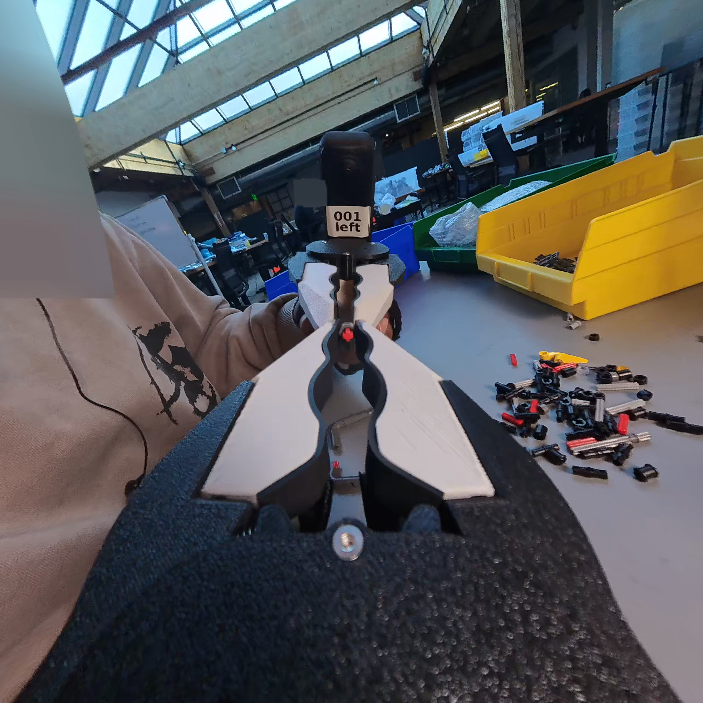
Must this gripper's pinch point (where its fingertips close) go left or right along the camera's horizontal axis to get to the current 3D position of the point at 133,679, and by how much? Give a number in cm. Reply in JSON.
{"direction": "left", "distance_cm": 2.8}

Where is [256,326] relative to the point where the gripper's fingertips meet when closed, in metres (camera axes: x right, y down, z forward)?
(-0.119, -0.017, 0.218)

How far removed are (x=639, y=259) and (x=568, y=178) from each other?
294mm

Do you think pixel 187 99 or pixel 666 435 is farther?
pixel 187 99

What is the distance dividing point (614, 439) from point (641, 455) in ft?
0.044

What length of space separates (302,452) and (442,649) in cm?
4.3

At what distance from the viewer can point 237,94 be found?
13.802 ft

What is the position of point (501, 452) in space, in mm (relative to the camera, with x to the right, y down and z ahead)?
(37, 25, 72)

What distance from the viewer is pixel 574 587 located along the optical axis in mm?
50

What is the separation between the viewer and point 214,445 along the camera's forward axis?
0.074 metres

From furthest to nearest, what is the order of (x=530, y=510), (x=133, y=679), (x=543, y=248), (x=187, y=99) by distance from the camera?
(x=187, y=99) > (x=543, y=248) > (x=530, y=510) > (x=133, y=679)

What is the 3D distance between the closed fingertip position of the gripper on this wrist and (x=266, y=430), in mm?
86

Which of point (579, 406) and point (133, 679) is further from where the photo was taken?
point (579, 406)

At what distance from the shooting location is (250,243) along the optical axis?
15.250ft

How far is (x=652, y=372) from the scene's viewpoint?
218 millimetres

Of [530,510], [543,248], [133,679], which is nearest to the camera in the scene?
[133,679]

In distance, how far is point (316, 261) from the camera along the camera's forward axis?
23.7 centimetres

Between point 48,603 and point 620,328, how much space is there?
1.575ft

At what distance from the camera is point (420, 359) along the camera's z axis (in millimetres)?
343

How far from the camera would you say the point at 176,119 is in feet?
13.853

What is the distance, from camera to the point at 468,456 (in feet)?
0.234

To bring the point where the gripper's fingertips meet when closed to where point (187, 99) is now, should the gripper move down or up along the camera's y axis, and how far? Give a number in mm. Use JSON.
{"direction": "up", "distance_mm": 3517}

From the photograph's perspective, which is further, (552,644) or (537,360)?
(537,360)

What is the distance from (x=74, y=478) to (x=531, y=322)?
441 millimetres

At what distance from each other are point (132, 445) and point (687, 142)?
0.748 metres

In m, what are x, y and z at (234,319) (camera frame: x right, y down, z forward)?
(-0.161, -0.044, 0.406)

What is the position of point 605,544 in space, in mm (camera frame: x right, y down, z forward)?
(123, 93, 143)
